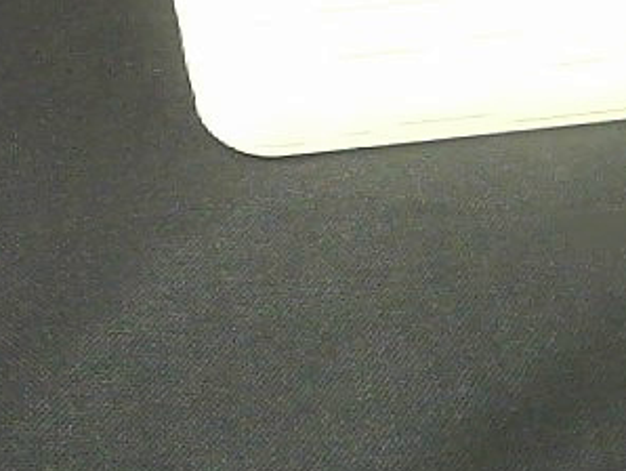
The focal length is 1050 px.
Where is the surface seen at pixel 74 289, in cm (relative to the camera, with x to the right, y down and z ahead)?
(-8.9, 2.0, 38.9)

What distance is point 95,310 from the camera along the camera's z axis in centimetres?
38.4

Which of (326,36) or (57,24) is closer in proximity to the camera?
(326,36)

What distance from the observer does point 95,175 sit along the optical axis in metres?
0.421

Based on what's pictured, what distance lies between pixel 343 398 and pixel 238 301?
55mm

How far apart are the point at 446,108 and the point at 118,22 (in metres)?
0.159

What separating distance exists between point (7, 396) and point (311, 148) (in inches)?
6.00

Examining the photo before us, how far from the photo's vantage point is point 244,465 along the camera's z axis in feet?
1.148

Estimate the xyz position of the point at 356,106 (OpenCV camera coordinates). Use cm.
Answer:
(1.6, -4.9, 40.3)

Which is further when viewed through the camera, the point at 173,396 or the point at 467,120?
the point at 467,120

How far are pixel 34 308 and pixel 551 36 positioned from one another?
212 mm

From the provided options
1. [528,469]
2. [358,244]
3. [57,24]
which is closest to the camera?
[528,469]

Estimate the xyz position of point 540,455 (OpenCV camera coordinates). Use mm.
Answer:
(77, 74, 356)

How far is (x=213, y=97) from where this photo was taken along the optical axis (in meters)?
0.398

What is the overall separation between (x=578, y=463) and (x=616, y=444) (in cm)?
1.6

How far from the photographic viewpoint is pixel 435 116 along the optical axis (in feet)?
1.372

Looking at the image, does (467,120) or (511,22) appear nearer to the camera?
(511,22)

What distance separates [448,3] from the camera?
14.08 inches

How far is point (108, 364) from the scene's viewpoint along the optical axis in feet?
1.215

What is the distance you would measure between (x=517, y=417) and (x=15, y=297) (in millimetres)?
186

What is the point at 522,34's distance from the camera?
0.380 meters

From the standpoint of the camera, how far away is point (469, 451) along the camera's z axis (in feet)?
1.166

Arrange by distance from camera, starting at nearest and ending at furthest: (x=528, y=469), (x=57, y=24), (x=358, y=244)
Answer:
(x=528, y=469) → (x=358, y=244) → (x=57, y=24)
